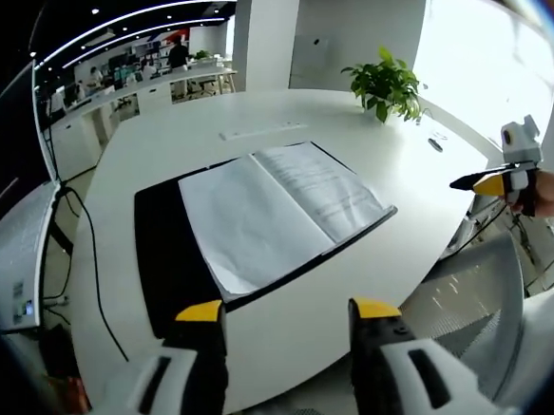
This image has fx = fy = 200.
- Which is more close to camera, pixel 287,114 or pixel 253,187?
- Pixel 253,187
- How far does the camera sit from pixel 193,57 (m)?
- Around 3.830 metres
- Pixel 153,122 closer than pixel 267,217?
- Nope
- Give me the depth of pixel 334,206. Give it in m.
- Around 0.361 metres
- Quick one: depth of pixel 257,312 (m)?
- Around 0.230 metres
